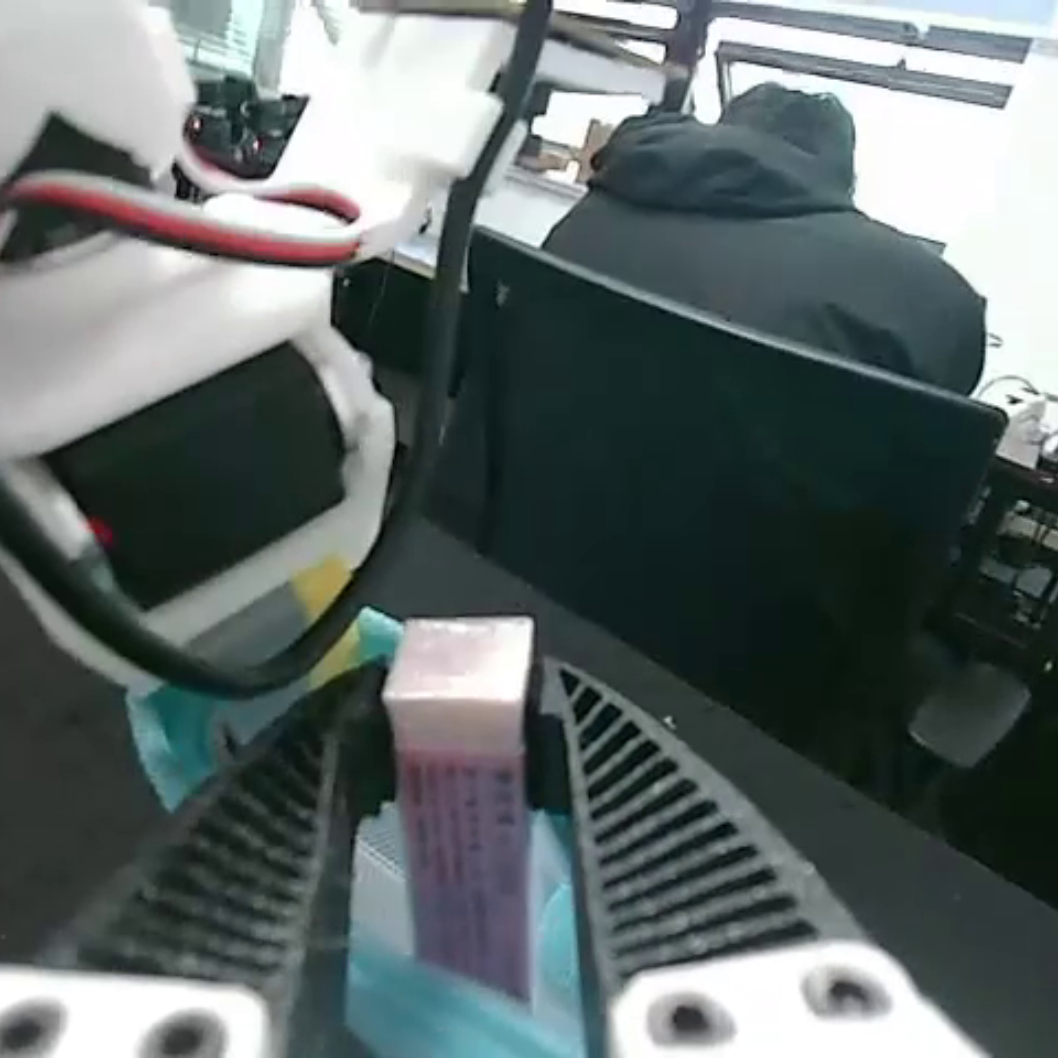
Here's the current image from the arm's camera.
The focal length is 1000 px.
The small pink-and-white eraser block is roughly 0.6 in across.
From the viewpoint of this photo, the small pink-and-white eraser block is 5.0 in away.
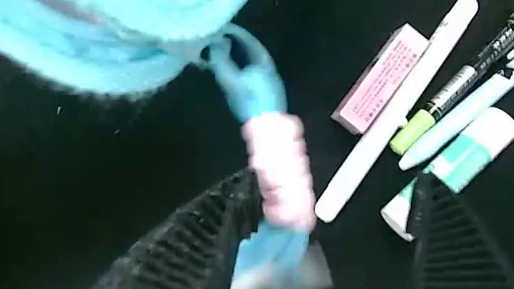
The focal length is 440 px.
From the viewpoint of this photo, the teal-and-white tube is 8.8 in away.
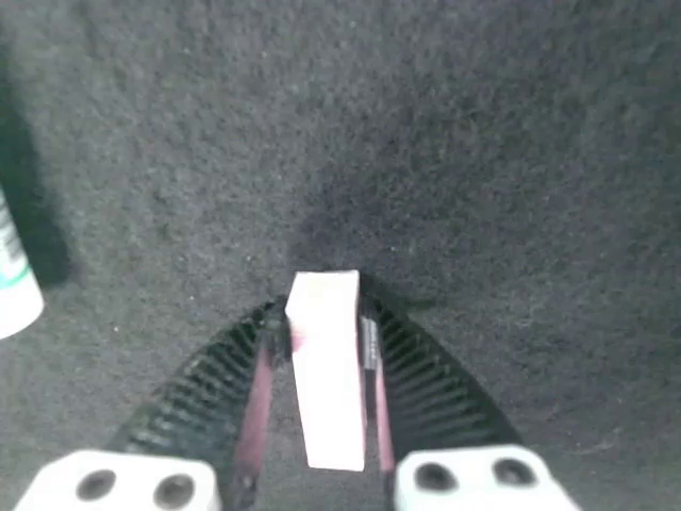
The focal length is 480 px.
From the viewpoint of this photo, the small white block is 5.2 in away.
